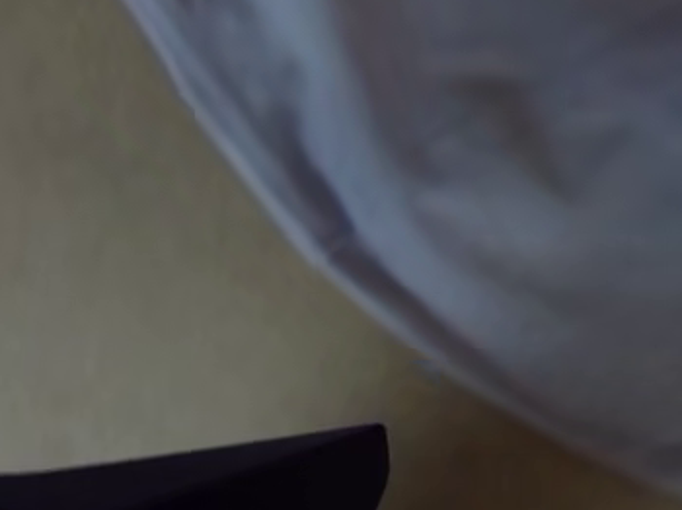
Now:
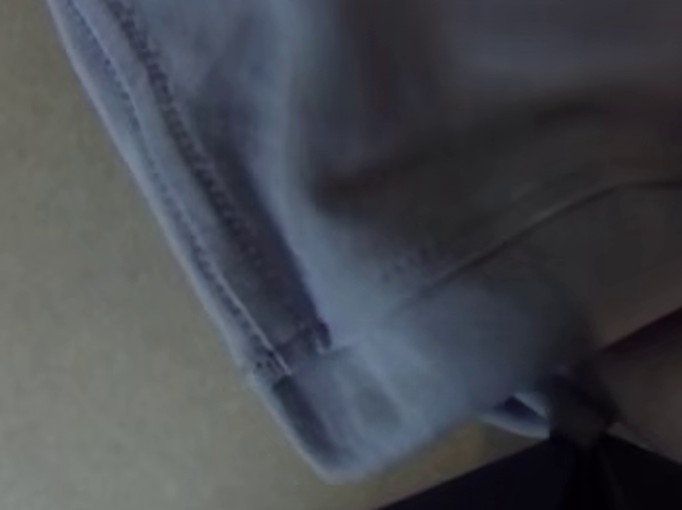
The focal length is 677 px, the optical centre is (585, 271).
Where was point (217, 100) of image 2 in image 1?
[279, 110]
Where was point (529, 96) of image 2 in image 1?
[445, 81]
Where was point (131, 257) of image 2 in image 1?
[220, 225]
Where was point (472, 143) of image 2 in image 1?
[420, 110]
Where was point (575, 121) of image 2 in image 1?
[472, 90]
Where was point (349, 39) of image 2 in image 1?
[349, 66]
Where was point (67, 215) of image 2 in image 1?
[173, 206]
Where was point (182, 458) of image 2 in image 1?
[254, 368]
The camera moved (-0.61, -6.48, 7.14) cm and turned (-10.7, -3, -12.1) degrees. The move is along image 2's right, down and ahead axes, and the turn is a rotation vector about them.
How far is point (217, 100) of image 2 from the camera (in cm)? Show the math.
In image 1: (279, 110)
Lens distortion: too large to triangulate
Depth ≈ 8.8 cm
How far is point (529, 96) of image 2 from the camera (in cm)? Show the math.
In image 1: (445, 81)
Lens distortion: too large to triangulate
Depth ≈ 9.4 cm
